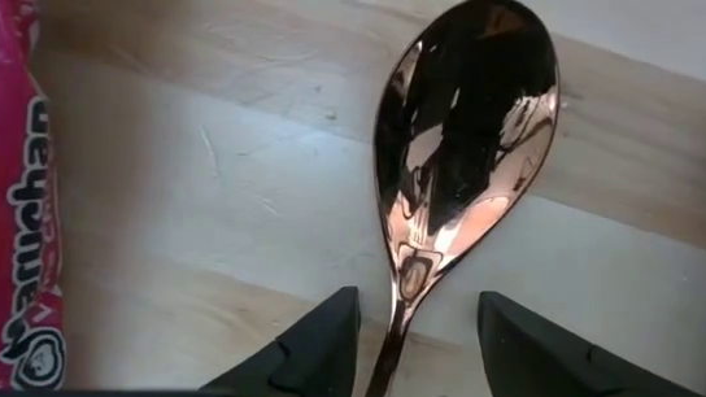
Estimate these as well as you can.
If I want the fingers aimed exactly at the copper spoon at 467,112, how do I shift them without going forward in inches? right by 0.4 inches and up by 1.9 inches
depth from camera for the copper spoon at 467,112
Give it in inches. about 3.8 inches
